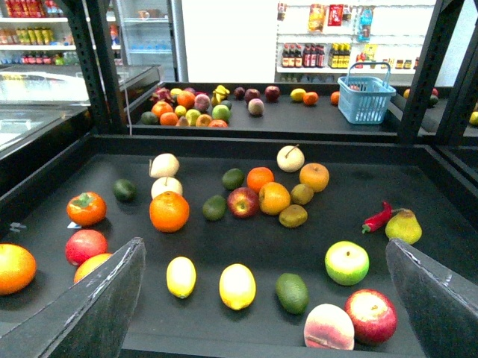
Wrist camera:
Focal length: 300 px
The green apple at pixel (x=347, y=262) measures 3.3 inches across.
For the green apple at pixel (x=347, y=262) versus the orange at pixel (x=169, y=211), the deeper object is the orange.
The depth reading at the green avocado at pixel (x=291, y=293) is 20.7 inches.
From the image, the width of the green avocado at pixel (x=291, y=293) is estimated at 2.4 inches.
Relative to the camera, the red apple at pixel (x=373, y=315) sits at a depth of 18.3 inches.
